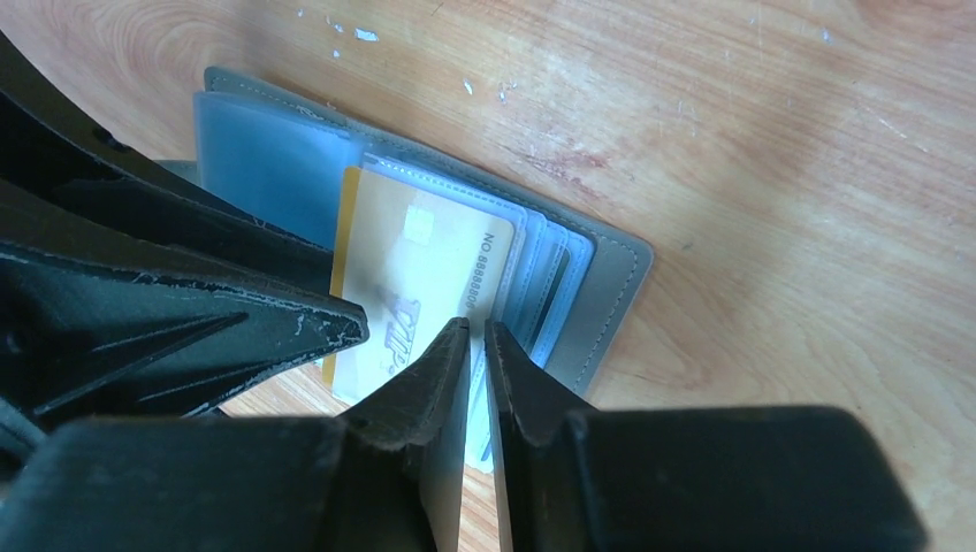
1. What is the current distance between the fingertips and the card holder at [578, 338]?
I estimate 3.4 centimetres.
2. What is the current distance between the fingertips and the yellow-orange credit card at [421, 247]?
I estimate 2.8 centimetres.
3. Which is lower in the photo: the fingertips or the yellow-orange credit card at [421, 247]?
In the photo, the fingertips appear lower than the yellow-orange credit card at [421, 247].
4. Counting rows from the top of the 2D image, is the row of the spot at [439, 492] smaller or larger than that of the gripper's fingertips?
The row number is larger for the spot at [439, 492].
